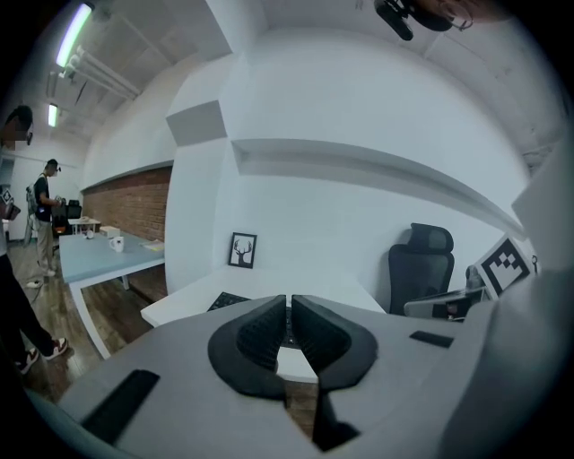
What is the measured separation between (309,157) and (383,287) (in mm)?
943

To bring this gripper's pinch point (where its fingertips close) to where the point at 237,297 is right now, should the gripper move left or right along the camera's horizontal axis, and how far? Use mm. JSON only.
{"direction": "left", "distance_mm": 176}

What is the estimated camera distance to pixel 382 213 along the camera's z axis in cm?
72.4

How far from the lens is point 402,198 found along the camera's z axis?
70.2 centimetres

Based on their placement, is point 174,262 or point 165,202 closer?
point 174,262

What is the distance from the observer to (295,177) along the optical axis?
771 mm

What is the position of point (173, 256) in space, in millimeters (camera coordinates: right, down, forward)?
(-701, 175, 673)

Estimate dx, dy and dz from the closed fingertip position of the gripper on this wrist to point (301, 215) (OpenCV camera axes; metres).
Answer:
(0.069, -0.126, 0.665)

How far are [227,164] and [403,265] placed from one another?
3.707ft

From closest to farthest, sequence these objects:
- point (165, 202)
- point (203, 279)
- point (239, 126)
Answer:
point (203, 279) < point (239, 126) < point (165, 202)

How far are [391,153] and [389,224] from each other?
412mm

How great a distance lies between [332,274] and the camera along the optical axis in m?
0.76

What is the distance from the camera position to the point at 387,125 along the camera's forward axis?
21.37 inches

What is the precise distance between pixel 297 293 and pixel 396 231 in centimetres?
71.0

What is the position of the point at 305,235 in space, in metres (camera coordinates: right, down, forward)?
(0.098, 0.041, 0.776)

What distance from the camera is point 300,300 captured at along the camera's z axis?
9.6 cm

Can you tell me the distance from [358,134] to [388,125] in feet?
0.74

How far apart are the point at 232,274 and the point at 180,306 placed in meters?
0.32

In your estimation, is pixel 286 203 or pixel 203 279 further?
pixel 286 203

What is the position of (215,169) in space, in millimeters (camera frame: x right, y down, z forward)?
(-380, -305, 626)

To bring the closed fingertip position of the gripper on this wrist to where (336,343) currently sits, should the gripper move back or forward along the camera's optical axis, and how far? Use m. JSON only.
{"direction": "back", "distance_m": 0.052}

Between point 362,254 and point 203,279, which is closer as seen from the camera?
point 203,279

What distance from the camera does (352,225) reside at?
747 mm

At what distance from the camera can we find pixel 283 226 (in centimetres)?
78.7

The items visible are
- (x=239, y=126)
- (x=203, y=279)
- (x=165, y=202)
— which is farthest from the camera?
(x=165, y=202)

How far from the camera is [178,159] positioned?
0.66 meters

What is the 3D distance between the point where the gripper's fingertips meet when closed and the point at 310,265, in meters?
0.70
